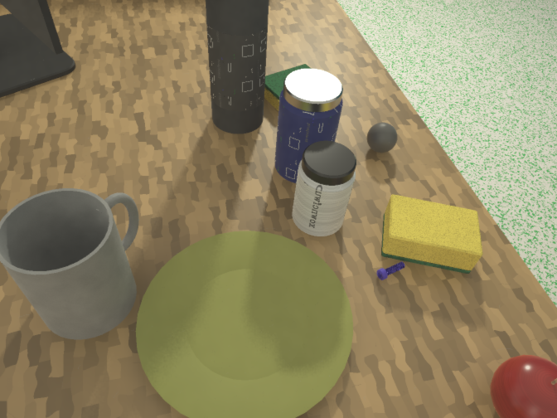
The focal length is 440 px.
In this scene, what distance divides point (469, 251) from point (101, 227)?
384 mm

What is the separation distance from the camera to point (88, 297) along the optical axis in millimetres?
383

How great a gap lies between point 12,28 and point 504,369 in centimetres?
87.7

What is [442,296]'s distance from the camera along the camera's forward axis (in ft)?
1.586

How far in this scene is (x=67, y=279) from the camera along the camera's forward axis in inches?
13.97

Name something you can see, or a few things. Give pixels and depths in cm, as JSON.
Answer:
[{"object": "mug", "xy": [64, 241], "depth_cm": 44.4}, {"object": "jar", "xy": [306, 116], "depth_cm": 49.5}, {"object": "sponge", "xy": [431, 234], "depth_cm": 48.9}]

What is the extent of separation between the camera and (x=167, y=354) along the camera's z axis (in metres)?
0.412

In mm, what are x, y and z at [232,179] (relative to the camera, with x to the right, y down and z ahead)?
(-60, -39, 580)

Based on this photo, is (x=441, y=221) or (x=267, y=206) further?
(x=267, y=206)

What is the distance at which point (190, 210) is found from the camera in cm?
54.1

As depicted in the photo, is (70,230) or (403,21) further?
(403,21)

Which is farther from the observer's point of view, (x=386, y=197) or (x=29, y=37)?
(x=29, y=37)

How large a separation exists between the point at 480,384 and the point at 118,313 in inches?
14.01

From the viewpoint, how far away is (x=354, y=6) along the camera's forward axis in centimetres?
243.3

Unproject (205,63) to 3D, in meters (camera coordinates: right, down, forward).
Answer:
(-0.124, -0.247, 0.756)

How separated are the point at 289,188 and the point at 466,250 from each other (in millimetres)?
227

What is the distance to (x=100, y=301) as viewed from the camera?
397 mm

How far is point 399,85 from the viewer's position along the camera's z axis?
1.948 m
